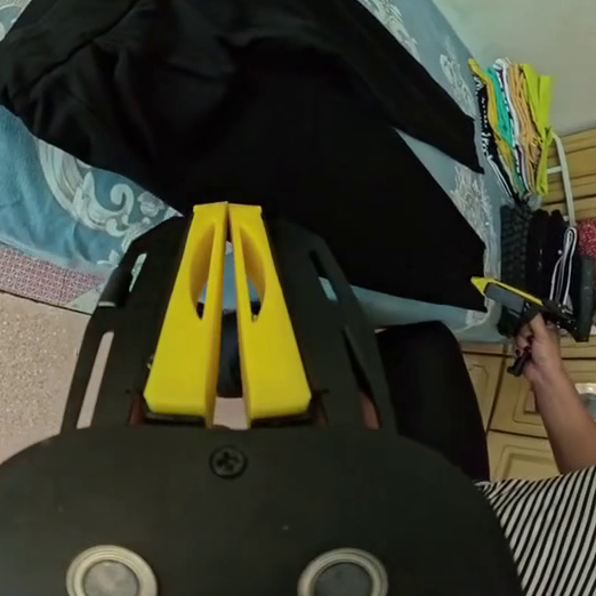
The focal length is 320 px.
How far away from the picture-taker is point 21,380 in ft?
2.430

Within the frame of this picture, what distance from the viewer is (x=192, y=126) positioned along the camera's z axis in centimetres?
29.4

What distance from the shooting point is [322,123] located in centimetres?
44.8

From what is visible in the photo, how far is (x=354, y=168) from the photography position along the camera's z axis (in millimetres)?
506

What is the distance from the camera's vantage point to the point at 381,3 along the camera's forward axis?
648 mm

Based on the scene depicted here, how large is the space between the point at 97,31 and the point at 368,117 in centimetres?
47.5

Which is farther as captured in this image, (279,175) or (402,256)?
(402,256)

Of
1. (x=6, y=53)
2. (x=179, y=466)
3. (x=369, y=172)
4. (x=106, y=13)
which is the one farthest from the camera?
(x=369, y=172)

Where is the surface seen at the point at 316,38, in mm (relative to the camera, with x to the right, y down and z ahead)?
(55, -430, 430)

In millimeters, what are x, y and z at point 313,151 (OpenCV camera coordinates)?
(28, -210, 436)

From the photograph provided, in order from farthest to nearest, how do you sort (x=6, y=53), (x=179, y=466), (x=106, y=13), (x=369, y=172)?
1. (x=369, y=172)
2. (x=106, y=13)
3. (x=6, y=53)
4. (x=179, y=466)

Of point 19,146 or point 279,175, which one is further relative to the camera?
point 279,175

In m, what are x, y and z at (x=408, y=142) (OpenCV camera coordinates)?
(0.268, -0.338, 0.666)

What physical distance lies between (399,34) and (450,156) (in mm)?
385

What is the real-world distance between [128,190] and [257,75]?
0.239 meters

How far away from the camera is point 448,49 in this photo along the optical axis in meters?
0.983

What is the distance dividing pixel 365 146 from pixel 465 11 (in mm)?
1275

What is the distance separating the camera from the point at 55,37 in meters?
0.173

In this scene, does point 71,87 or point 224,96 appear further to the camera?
point 224,96

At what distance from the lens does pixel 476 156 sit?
3.253 feet

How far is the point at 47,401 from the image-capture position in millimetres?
807

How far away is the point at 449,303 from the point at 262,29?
2.390 feet

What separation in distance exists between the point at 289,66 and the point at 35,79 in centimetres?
35.9
